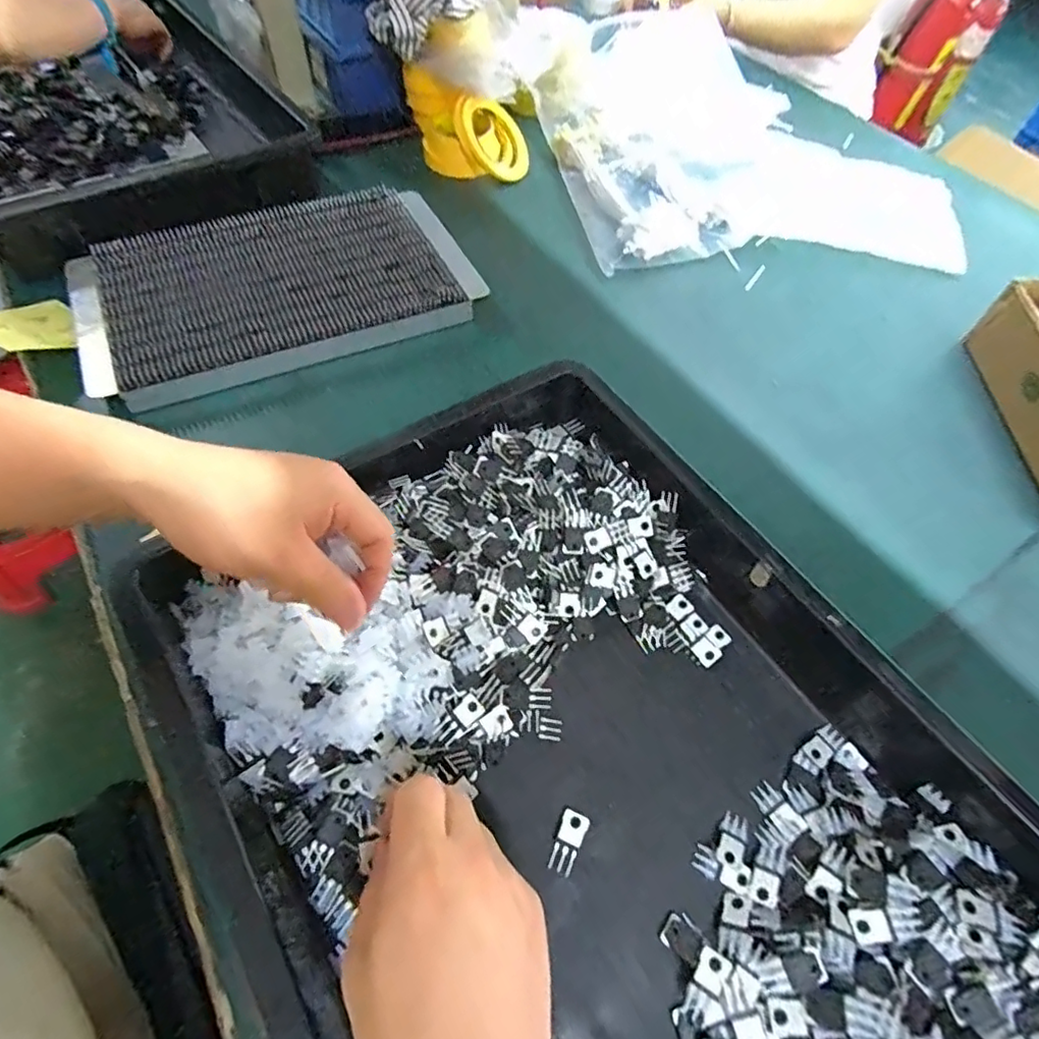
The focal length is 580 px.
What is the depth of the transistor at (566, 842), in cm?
34.7
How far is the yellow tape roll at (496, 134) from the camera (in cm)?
75.0
